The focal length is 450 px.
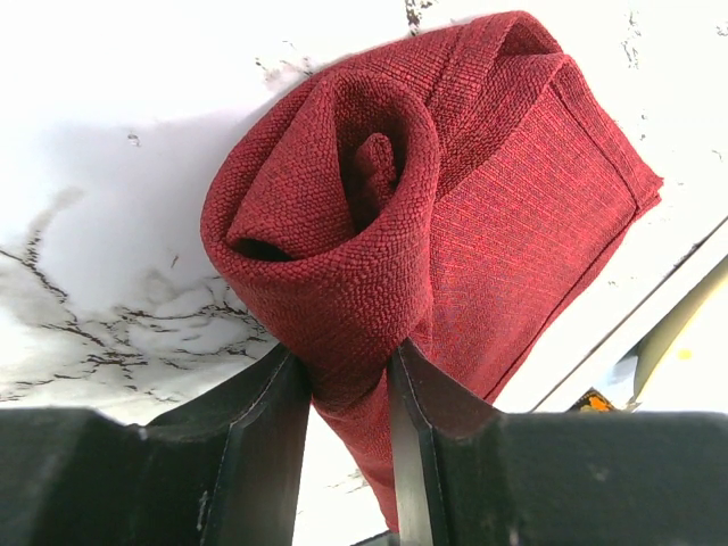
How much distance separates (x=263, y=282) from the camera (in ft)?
0.317

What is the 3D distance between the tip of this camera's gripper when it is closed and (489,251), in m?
0.068

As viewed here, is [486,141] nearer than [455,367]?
Yes

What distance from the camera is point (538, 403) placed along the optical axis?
1.191ft

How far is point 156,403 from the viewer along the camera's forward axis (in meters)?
0.133

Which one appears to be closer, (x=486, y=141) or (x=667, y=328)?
(x=486, y=141)

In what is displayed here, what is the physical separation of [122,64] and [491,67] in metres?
0.092

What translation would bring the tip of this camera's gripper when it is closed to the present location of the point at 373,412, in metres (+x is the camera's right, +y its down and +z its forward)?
(0.009, 0.027, 0.004)

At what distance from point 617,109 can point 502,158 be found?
0.208 ft

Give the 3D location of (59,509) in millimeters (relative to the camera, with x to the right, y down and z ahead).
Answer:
(-23, 17, 33)

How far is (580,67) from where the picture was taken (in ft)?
0.480

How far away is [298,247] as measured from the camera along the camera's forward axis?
97mm

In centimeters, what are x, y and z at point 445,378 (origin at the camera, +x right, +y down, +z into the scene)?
(1.7, 2.2, 9.7)

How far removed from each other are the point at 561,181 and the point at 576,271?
0.254ft

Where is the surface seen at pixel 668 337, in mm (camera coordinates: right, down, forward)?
(243, 47, 356)

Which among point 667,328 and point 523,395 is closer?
point 523,395

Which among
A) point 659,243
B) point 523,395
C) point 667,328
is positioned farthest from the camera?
point 667,328

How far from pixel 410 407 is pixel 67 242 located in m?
0.078

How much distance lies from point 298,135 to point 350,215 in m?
0.023

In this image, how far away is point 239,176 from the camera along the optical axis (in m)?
0.098

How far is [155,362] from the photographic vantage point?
124 millimetres

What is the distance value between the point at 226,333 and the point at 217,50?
7.7 centimetres

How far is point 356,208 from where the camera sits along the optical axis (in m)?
0.116

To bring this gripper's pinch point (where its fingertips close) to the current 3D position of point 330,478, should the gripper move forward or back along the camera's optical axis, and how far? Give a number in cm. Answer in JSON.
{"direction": "forward", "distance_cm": 8.5}

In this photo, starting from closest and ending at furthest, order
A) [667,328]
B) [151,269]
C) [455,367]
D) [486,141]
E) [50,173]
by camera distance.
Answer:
[50,173] < [151,269] < [486,141] < [455,367] < [667,328]

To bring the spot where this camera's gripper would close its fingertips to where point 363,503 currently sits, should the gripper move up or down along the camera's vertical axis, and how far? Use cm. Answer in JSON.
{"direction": "down", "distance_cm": 12.6}

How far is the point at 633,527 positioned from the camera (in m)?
0.029
